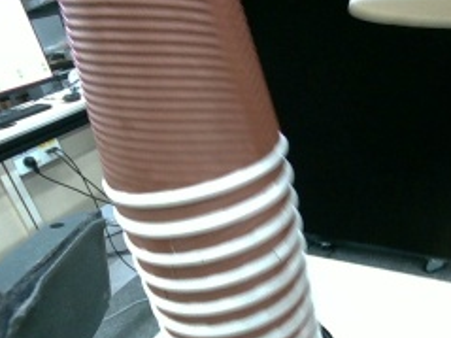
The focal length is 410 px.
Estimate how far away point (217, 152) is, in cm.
15.8
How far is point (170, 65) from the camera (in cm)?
14.6
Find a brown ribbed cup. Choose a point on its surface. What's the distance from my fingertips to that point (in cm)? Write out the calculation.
Where the fingertips would meet: pixel (287, 223), depth ≈ 11.4 cm
Brown ribbed cup: pixel (178, 106), depth ≈ 15.0 cm
Forward = object depth - fingertip depth = 15.0 - 11.4 = 3.6 cm
Right of the fingertips ≈ -3.7 cm
Down from the fingertips ≈ -4.0 cm
Distance = sqrt(forward^2 + right^2 + down^2) = sqrt(3.6^2 + (-3.7)^2 + (-4.0)^2) = 6.5 cm
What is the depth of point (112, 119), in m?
0.15
